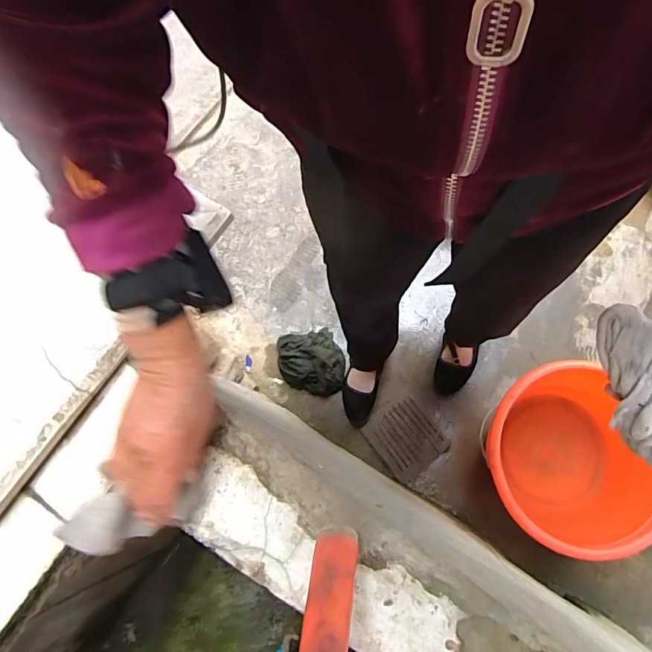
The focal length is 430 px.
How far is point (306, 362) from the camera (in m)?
1.067
